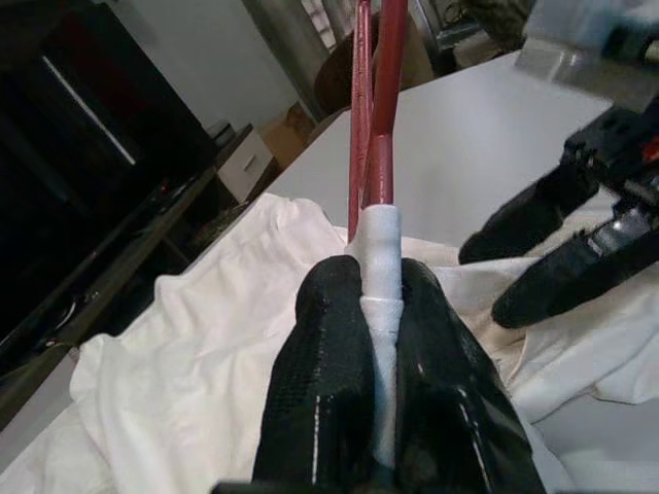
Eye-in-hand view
From the look of it, the spot at pixel 218,358 is 37.6 cm from the camera.
The spot at pixel 172,378 has a depth from the camera of 39.1 cm.
The spot at pixel 459,341 appears at a camera distance of 6.4 cm.
In camera coordinates, the spot at pixel 54,428 has a depth of 49.3 cm.
The camera is separated from the spot at pixel 581,45 by 14.1 cm.
The spot at pixel 515,281 is at a depth of 19.5 cm.
The spot at pixel 612,444 is at a depth of 18.8 cm.
